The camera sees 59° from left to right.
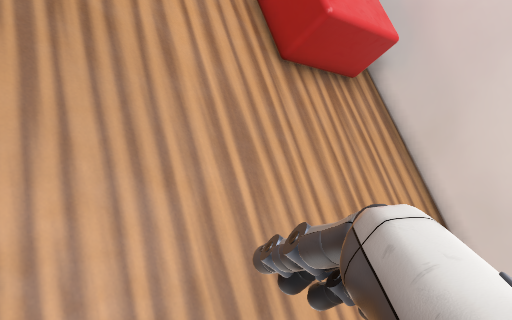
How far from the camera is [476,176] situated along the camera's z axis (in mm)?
820

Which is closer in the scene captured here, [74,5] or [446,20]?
[74,5]

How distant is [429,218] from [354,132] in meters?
0.723

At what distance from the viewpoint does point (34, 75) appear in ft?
1.549

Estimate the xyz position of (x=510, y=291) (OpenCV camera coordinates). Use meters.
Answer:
(0.053, 0.027, 0.093)

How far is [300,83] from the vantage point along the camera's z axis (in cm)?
80.3

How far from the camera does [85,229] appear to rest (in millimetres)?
421

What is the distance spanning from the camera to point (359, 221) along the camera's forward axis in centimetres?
13.5

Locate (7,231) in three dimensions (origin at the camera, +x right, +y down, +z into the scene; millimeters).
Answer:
(-209, 60, 379)

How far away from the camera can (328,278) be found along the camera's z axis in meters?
0.217

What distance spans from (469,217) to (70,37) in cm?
72.3

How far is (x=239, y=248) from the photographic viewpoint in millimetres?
524

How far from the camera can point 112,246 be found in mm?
429

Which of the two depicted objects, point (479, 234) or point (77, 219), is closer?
point (77, 219)

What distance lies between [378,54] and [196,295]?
62.1 centimetres

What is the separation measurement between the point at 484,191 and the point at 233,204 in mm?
507

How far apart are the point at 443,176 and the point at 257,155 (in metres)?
0.431

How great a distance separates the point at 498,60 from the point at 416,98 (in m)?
0.163

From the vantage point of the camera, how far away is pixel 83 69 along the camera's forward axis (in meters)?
0.517

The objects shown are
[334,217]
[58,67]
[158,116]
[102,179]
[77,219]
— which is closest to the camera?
[77,219]

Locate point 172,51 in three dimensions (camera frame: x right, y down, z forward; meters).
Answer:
(-0.117, -0.152, 0.630)

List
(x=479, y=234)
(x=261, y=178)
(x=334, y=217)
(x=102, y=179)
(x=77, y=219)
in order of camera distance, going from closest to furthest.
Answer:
(x=77, y=219) → (x=102, y=179) → (x=261, y=178) → (x=334, y=217) → (x=479, y=234)

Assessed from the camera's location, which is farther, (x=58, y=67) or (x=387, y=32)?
(x=387, y=32)
